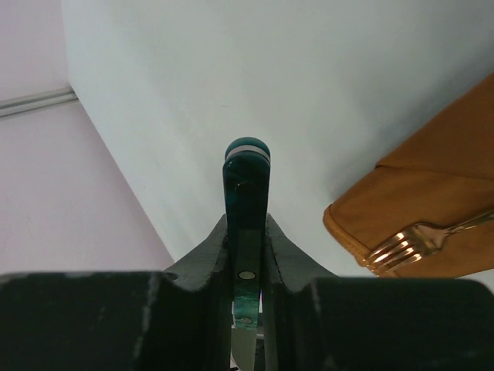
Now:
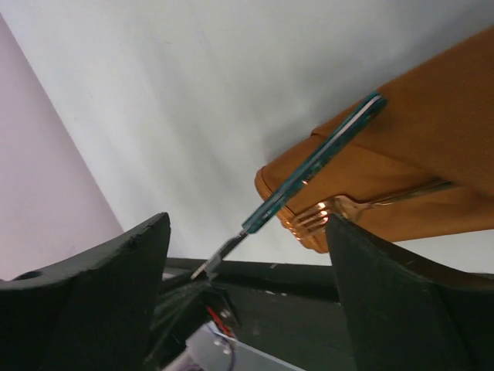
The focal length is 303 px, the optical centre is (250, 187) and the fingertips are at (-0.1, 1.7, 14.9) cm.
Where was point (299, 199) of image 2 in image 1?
[372, 233]
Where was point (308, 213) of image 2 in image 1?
[386, 247]
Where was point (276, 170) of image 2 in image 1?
[344, 207]
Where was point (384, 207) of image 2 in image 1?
[471, 230]
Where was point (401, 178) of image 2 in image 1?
[483, 198]
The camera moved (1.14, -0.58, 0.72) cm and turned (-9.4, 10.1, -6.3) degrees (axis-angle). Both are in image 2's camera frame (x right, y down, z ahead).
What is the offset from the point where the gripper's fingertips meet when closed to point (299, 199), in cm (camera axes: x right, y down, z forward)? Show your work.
Same point in image 1: (372, 233)
Lens distortion: small, but there's too little parallax to triangulate reliably
Estimated depth: about 23.8 cm
Right of the camera = (x - centre x) * depth / focal length = (299 - 250) * 23.8 / 303 = 3.8 cm
Down from the camera = (y - centre y) * depth / focal length = (199 - 187) * 23.8 / 303 = 0.9 cm
From the fingertips = (right, down, depth) - fingertips = (3.8, 0.9, 23.8) - (-0.1, 1.7, 14.9) = (3.9, -0.8, 8.9) cm
Between the fingers? no
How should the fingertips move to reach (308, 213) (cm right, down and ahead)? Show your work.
Same point in image 1: (386, 247)
Lens distortion: small, but there's too little parallax to triangulate reliably
Estimated depth: about 23.9 cm
Right of the camera = (x - centre x) * depth / focal length = (308 - 250) * 23.9 / 303 = 4.6 cm
Down from the camera = (y - centre y) * depth / focal length = (213 - 187) * 23.9 / 303 = 2.1 cm
From the fingertips = (right, down, depth) - fingertips = (4.6, 2.1, 23.9) - (-0.1, 1.7, 14.9) = (4.7, 0.4, 9.0) cm
Between the fingers? no
